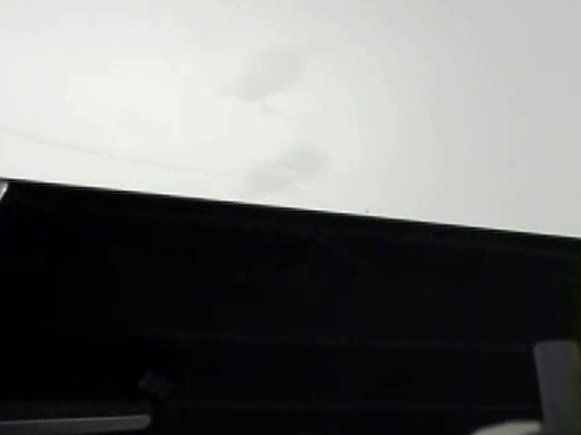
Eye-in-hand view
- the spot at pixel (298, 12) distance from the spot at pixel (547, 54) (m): 0.09
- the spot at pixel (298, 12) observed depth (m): 0.31
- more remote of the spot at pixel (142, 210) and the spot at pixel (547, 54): spot at pixel (142, 210)
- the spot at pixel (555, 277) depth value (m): 1.46
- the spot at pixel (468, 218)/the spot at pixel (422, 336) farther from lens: spot at pixel (422, 336)
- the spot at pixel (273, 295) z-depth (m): 1.41
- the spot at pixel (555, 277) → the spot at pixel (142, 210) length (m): 0.62
